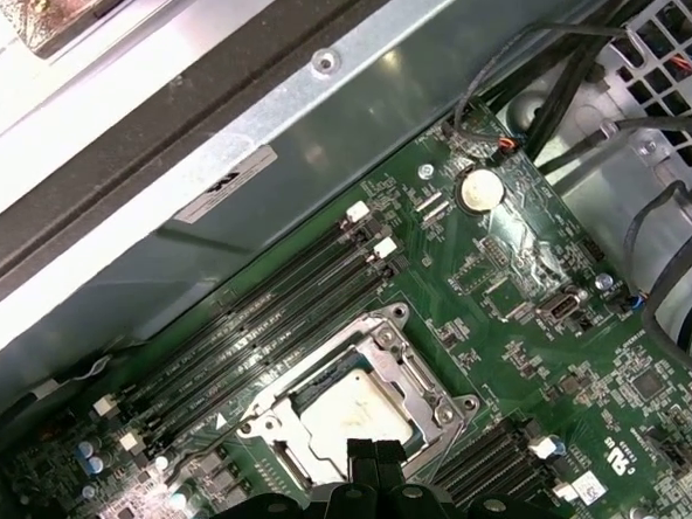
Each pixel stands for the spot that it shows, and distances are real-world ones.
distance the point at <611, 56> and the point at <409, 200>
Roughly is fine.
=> Around 0.12m
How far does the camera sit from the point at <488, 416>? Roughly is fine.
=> Around 0.22m
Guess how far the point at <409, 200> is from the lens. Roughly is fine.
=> Around 0.23m
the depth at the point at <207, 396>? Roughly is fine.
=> Around 0.22m
